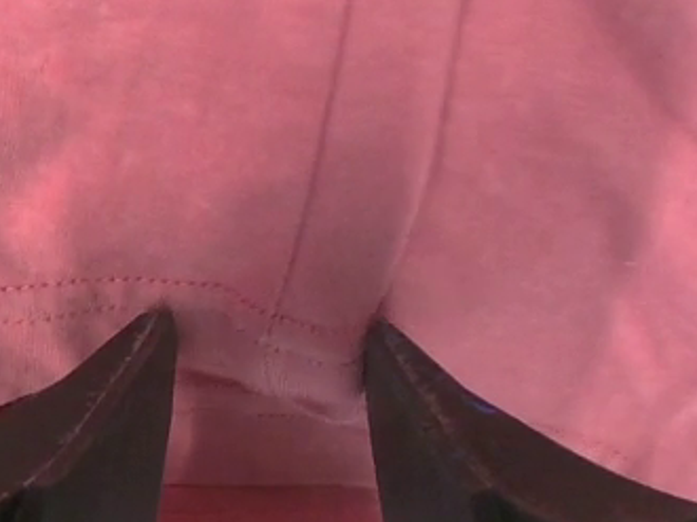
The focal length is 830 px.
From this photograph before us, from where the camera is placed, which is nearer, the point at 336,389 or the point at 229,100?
the point at 229,100

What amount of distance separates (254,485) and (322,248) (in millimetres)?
61

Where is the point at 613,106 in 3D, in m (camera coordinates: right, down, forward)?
(0.039, -0.023, 0.126)

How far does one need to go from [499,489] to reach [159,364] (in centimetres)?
6.4

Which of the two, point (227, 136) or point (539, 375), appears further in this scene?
point (539, 375)

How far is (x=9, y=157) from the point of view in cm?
12.1

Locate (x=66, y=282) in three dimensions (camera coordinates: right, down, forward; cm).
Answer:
(-4.6, 0.3, 13.3)

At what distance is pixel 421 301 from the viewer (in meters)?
0.145

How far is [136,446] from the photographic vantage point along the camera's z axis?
0.103m

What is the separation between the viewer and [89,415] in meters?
0.094

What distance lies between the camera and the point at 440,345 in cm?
15.1

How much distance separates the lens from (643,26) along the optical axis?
0.390 feet

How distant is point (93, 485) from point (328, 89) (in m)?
0.063

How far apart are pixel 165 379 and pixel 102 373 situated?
0.065ft

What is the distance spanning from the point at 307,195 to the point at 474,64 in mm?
31

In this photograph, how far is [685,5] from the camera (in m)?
0.117

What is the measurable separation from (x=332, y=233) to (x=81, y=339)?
0.153ft

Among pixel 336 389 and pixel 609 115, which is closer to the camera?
pixel 609 115

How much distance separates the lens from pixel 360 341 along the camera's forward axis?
14.4 centimetres

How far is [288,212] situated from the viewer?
0.422ft

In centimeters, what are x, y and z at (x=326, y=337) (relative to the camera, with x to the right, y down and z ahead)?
(-0.4, 1.3, 14.3)
